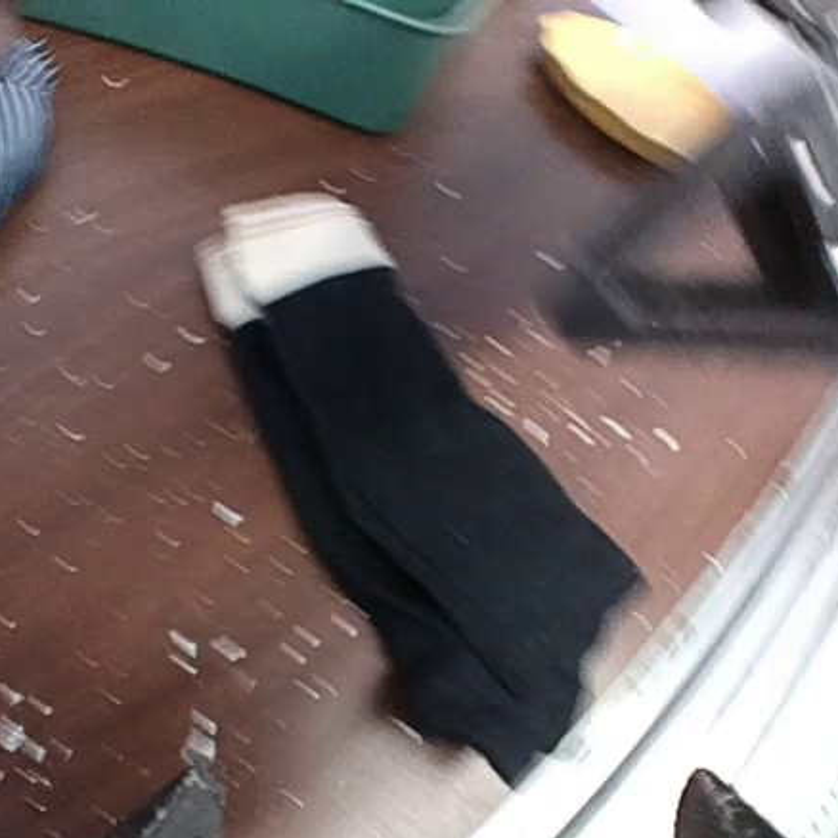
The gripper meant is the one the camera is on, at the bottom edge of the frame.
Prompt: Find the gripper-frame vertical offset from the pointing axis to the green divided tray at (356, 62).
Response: Up 6.4 inches.

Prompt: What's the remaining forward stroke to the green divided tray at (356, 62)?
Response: Approx. 11.1 inches.

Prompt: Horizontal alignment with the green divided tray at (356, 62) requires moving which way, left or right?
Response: Left.

